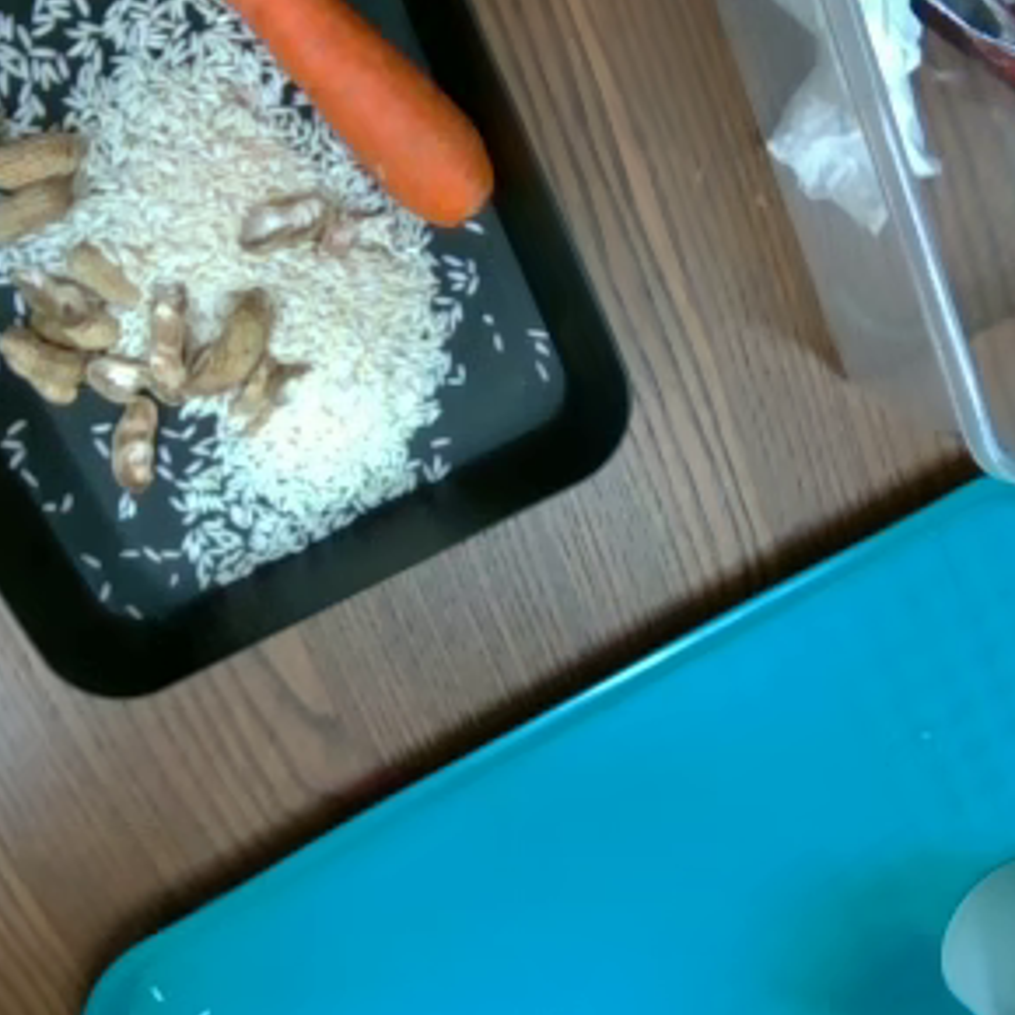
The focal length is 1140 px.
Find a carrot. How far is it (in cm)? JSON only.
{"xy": [379, 103], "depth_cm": 30.9}
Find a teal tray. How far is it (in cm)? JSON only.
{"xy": [575, 978], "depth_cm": 42.9}
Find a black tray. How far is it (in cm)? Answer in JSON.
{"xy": [124, 621], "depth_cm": 35.9}
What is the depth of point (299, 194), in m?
0.328
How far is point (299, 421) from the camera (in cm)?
34.6
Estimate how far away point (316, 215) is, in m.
0.330
